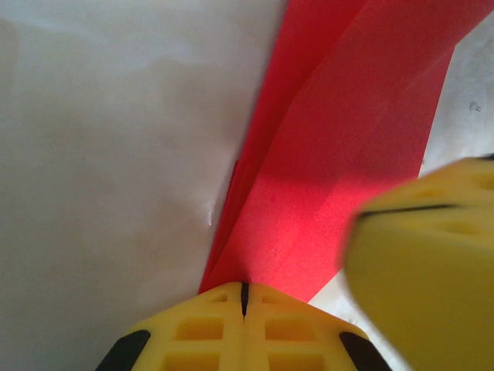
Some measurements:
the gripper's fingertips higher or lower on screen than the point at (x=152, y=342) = higher
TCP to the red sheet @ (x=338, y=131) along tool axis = 1.0 inches
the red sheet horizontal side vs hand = right
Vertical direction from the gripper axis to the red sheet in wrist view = up
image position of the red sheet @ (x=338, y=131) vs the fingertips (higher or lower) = higher
